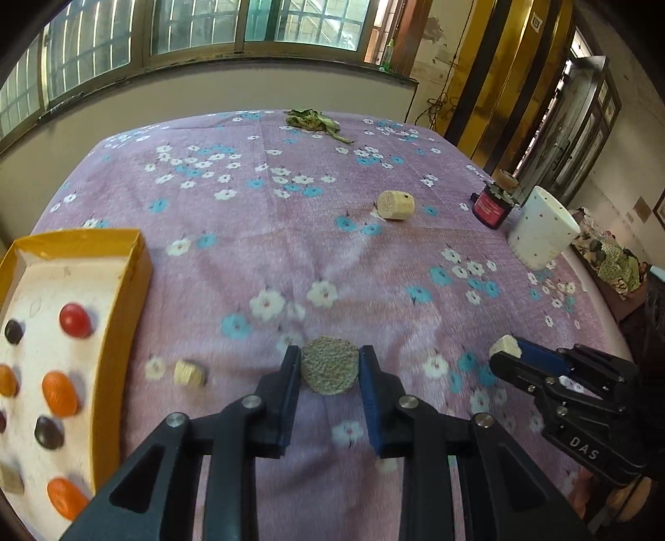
the round tan chunk at <329, 365> vs the spot at pixel <188, 401> closest ... round tan chunk at <329, 365>
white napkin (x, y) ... No white napkin in this image.
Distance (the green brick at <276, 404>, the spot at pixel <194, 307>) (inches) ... Green brick not found.
distance camera to the purple cloth at <374, 258> (inches) ... 9.5
